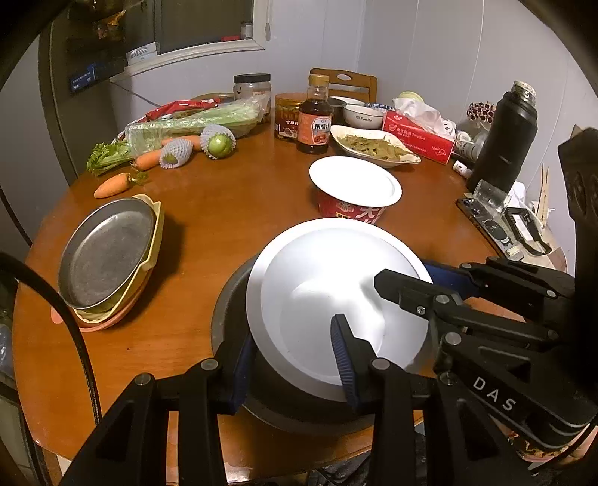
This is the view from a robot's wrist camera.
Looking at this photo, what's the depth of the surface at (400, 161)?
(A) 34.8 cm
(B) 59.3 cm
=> (A) 34.8 cm
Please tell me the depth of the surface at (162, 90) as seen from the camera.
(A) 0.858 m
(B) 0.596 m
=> (A) 0.858 m
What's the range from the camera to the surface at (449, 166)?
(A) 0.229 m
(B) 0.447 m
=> (B) 0.447 m
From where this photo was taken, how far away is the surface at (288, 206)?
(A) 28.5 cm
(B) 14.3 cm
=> (A) 28.5 cm
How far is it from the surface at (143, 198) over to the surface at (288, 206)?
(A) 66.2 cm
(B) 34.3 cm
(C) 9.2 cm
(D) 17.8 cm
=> (D) 17.8 cm
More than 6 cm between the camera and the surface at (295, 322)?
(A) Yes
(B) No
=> (A) Yes
